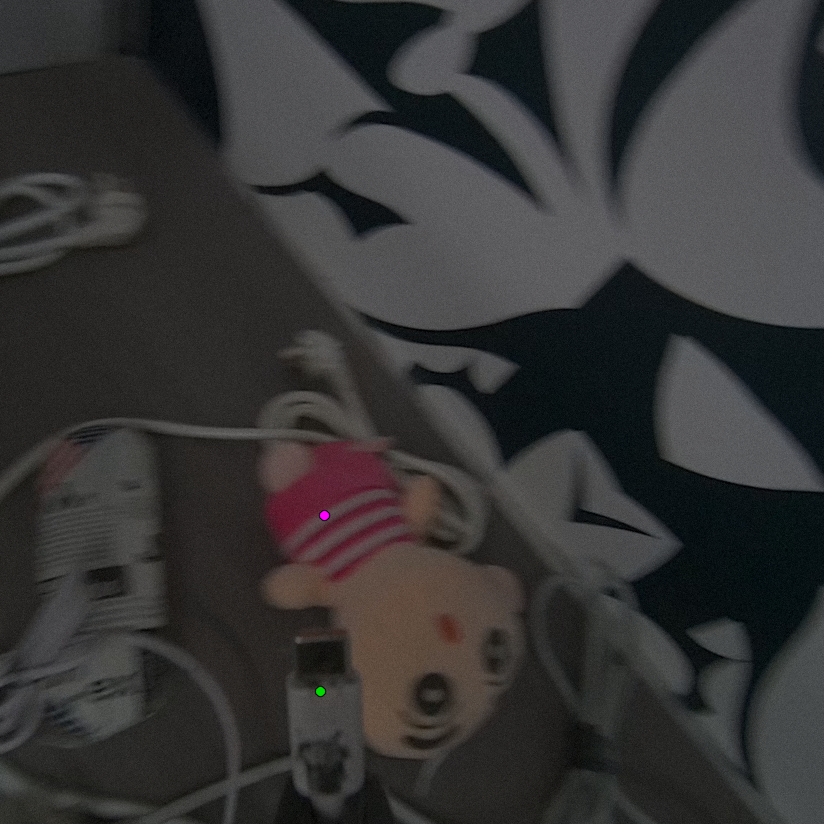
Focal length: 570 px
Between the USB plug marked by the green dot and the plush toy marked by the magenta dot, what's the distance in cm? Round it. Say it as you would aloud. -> Twenty-five centimetres
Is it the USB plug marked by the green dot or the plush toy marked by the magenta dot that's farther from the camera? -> The plush toy
